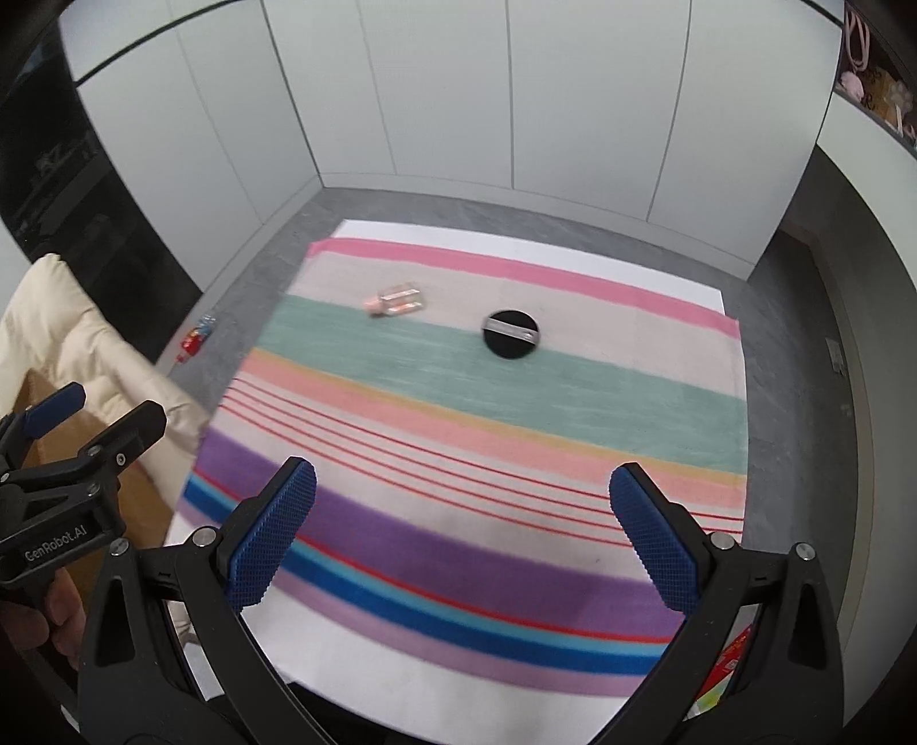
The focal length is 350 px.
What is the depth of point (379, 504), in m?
0.273
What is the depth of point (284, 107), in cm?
98.7
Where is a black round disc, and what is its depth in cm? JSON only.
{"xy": [512, 334], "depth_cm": 32.9}
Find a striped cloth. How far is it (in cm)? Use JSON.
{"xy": [459, 459], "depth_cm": 28.8}
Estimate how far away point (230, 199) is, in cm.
97.7
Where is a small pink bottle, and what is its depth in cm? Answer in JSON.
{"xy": [397, 301], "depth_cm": 36.3}
